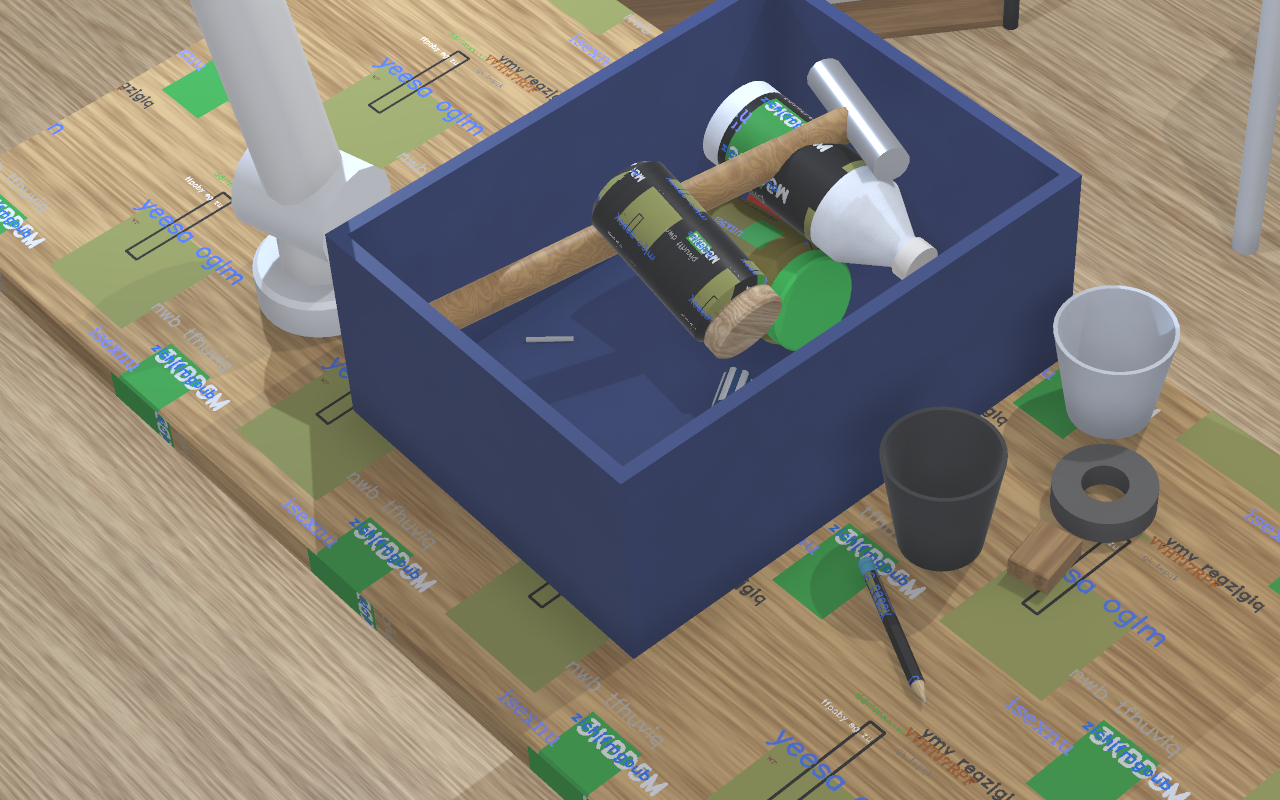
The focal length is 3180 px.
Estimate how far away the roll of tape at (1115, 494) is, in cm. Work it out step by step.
Actual size: about 6.9 cm
Edge pixels: (1051, 488), (1157, 498)
Apparent size = sqrt((1157 - 1051)^2 + (498 - 488)^2) = 106 px
Distance = focal length * actual size / apparent size = 3180 * 6.9 / 106 = 207.0 cm
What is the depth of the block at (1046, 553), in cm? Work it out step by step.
Actual size: about 4.4 cm
Edge pixels: (1023, 581), (1065, 532)
Apparent size = sqrt((1065 - 1023)^2 + (581 - 532)^2) = 65 px
Distance = focal length * actual size / apparent size = 3180 * 4.4 / 65 = 215.3 cm
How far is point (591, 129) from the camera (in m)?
2.200
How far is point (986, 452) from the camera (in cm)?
207.4
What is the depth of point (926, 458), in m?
2.097
